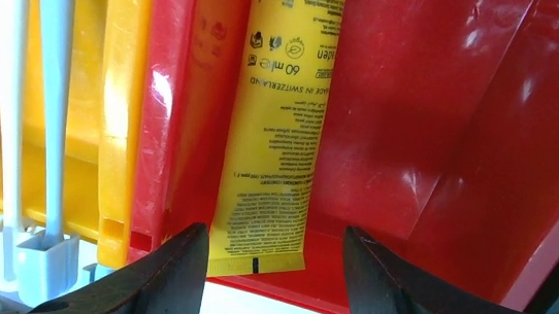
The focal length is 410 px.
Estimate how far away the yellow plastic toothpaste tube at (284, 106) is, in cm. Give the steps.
True span ~ 3.3 cm
Edges: (235, 99), (323, 113)
Apparent span = sqrt((323 - 235)**2 + (113 - 99)**2) = 89 px
Depth = focal length * true span / apparent span = 410 * 3.3 / 89 = 15.2 cm
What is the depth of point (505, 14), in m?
0.149
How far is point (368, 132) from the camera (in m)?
0.178
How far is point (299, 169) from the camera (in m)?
0.156
